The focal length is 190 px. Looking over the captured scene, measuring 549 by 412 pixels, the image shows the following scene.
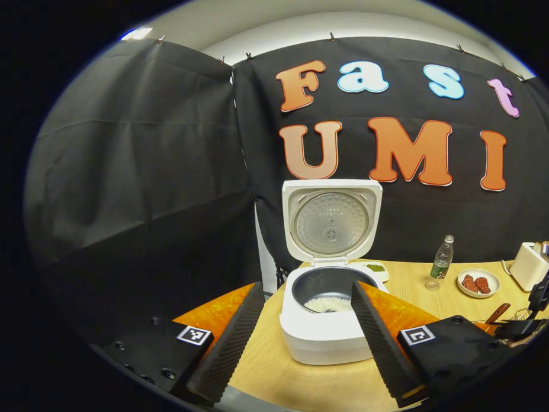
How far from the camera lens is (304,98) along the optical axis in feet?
2.689

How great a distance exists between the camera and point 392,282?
1.813ft

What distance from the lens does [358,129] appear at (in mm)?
703

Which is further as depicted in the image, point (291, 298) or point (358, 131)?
point (358, 131)

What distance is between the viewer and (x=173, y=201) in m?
0.669

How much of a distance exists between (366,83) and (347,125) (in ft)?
0.883

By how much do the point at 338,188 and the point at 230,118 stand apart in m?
0.902

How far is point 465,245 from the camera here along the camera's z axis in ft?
1.629

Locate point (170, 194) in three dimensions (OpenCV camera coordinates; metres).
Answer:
(-0.408, -0.050, 0.657)

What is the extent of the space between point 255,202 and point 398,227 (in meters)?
0.813

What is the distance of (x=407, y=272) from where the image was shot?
592 millimetres

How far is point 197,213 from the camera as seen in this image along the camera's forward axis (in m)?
0.770

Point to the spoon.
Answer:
(497,314)

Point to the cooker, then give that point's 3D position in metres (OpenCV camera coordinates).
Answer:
(325, 325), at (0.074, 0.223, 0.244)

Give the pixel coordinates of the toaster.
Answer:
(529,266)

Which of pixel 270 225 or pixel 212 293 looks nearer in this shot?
pixel 212 293

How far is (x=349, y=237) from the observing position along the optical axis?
482 millimetres

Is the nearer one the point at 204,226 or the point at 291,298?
the point at 291,298

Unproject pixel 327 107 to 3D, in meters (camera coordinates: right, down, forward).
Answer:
(0.233, -0.538, 0.761)

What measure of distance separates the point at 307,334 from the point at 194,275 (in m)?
0.663
